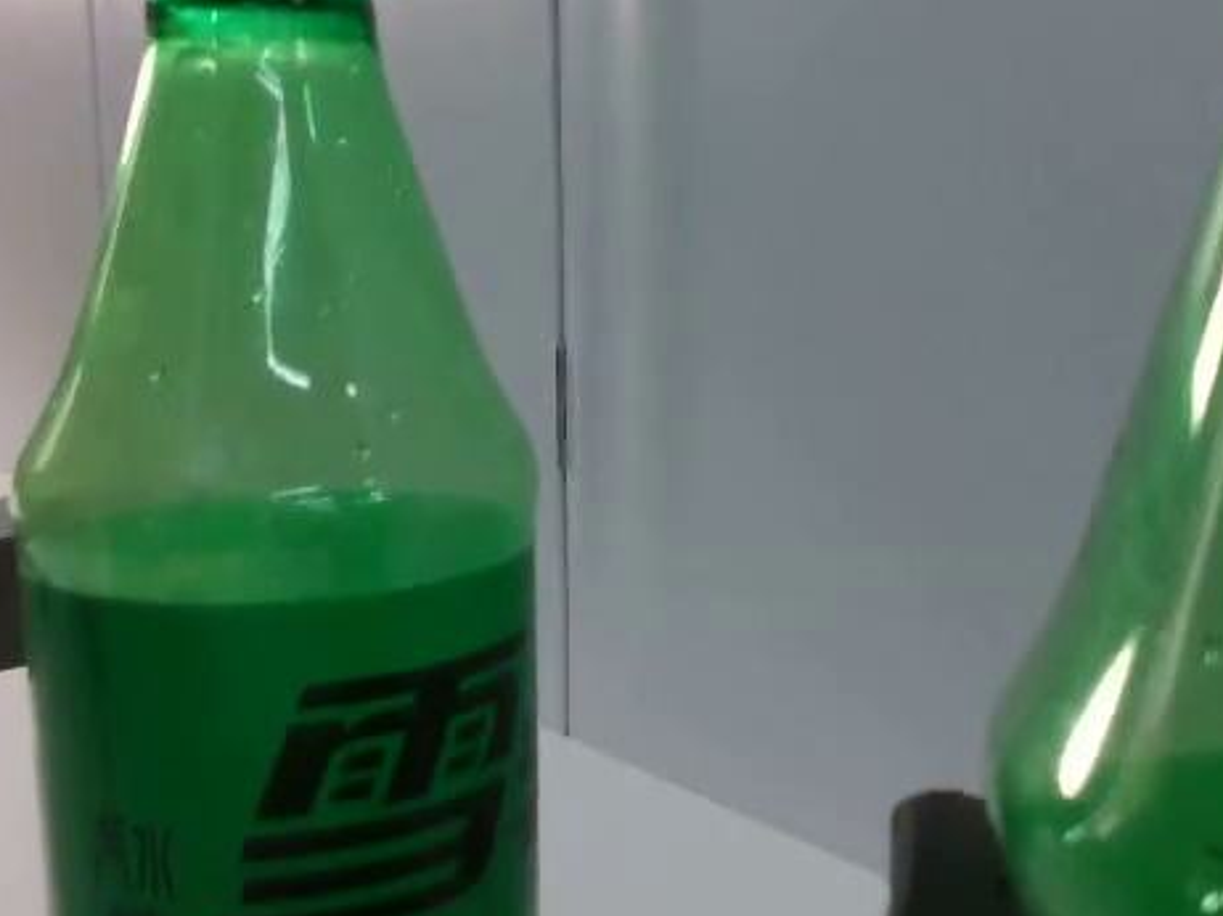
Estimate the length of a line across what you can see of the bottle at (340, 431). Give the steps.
Real size ≈ 5.6 cm
Edge pixels: (35, 431), (520, 431)
Apparent size = 520 - 35 = 485 px
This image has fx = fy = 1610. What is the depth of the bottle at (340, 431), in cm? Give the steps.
Distance from the camera = focal length × real size / apparent size = 1610 × 5.6 / 485 = 18.6 cm
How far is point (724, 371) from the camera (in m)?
0.49
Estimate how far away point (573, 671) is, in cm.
56.5
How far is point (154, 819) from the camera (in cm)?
17.8
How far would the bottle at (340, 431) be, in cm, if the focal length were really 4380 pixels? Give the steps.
Distance from the camera = focal length × real size / apparent size = 4380 × 5.6 / 485 = 50.6 cm
